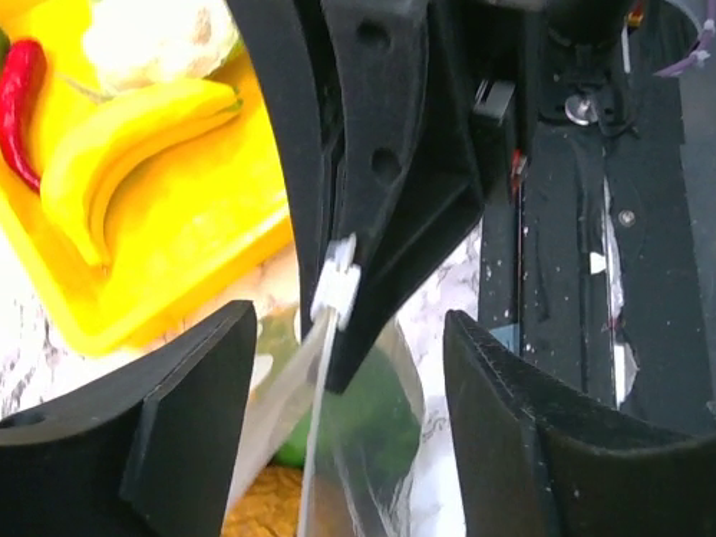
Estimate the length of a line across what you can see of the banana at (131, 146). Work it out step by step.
Real span ≈ 13.7 cm
Opposite edges: (61, 228), (190, 79)
Apparent span = √((190 − 61)² + (228 − 79)²) = 197 px
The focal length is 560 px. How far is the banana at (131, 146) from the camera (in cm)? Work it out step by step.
Distance = focal length × real span / apparent span = 560 × 13.7 / 197 = 38.9 cm
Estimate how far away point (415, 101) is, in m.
0.122
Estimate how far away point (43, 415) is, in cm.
7.6
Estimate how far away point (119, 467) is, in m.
0.071
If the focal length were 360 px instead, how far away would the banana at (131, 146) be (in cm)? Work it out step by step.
Distance = focal length × real span / apparent span = 360 × 13.7 / 197 = 25.0 cm
